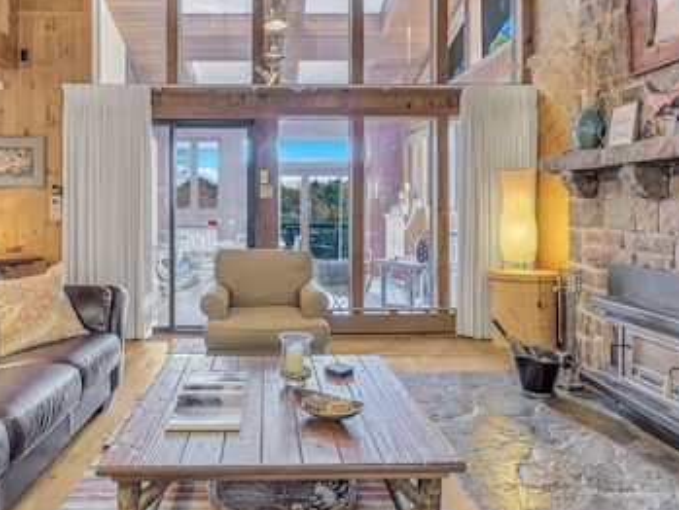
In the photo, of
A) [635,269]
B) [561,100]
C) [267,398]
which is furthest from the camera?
[561,100]

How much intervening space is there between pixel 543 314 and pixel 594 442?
1.71m

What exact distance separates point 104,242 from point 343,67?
272cm

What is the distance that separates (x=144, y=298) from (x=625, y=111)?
12.8ft

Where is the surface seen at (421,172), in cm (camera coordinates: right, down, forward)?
(74, -79, 538)

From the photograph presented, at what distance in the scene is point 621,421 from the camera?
11.2ft

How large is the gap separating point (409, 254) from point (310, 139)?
144 centimetres

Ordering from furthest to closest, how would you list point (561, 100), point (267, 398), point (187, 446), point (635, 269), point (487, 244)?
point (487, 244), point (561, 100), point (635, 269), point (267, 398), point (187, 446)

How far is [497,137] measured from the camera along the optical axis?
5167 mm

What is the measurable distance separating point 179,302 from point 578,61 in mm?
3859

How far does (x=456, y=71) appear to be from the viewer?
5343mm

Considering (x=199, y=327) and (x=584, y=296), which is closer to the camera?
(x=584, y=296)

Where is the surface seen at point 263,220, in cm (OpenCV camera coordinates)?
(-72, -32, 519)

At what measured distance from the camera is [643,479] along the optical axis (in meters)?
2.72

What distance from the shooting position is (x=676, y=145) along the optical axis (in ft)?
9.32

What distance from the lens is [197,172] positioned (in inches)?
204

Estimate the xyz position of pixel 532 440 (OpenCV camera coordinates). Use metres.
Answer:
(0.96, 0.93, 3.10)

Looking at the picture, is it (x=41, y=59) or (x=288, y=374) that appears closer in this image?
(x=288, y=374)

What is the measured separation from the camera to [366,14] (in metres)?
5.17

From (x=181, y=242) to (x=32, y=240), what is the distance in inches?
54.1

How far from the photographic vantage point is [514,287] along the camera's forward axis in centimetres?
471

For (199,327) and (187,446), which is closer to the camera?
(187,446)

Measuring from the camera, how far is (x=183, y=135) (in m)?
5.09
